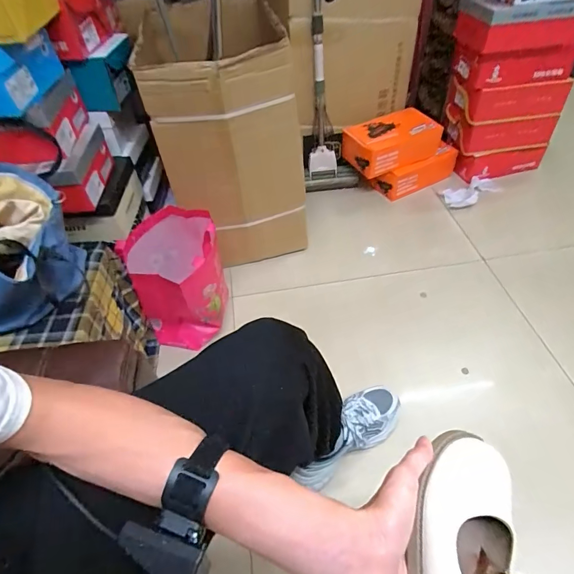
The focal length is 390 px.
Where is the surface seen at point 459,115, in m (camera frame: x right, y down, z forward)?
(0.610, -0.608, 1.374)

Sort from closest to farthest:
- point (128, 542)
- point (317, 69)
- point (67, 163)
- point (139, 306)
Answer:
point (128, 542) → point (67, 163) → point (139, 306) → point (317, 69)

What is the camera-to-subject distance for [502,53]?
1.129m

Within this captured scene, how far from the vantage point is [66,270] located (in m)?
0.724

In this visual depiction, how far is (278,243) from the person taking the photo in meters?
1.257

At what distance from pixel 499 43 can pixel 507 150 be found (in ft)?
1.247

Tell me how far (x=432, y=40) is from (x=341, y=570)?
165.1 cm

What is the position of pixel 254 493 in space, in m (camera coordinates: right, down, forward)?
(-0.025, 0.155, 0.292)

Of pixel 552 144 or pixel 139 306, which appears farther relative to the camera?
pixel 552 144

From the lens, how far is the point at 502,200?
4.446 ft

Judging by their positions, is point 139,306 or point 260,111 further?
point 139,306

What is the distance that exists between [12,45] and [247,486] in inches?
36.76

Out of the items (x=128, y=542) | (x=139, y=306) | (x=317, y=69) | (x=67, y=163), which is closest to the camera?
(x=128, y=542)

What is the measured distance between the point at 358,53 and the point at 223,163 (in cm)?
59.0

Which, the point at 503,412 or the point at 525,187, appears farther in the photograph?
the point at 525,187

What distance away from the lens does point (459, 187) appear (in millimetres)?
1427

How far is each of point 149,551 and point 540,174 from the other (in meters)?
1.560

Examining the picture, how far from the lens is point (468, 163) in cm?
138.5

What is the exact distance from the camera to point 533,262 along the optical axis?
1.198 metres

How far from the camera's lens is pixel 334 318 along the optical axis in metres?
1.173

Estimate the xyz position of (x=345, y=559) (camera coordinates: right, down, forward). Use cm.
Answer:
(4.1, 19.0, 27.1)

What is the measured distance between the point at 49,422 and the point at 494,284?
3.464 ft

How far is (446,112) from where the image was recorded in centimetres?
139.5
